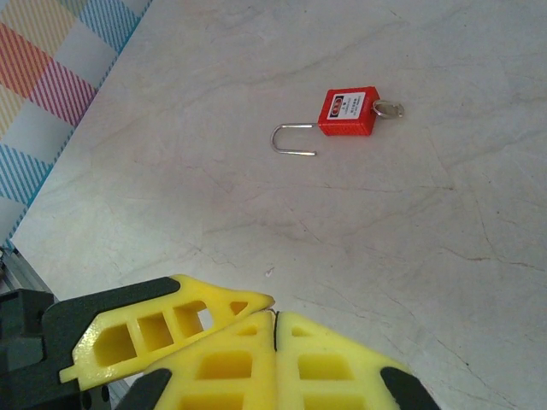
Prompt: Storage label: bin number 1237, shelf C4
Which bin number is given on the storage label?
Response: The storage label gives bin number 1237.

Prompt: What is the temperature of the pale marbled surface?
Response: I can't tell the surface's temperature from a photo.

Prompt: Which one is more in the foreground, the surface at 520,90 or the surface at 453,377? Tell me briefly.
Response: The surface at 453,377 is closer to the camera.

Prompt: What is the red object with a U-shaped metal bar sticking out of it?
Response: It is a padlock.

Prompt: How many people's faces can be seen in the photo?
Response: There are no faces in the photo.

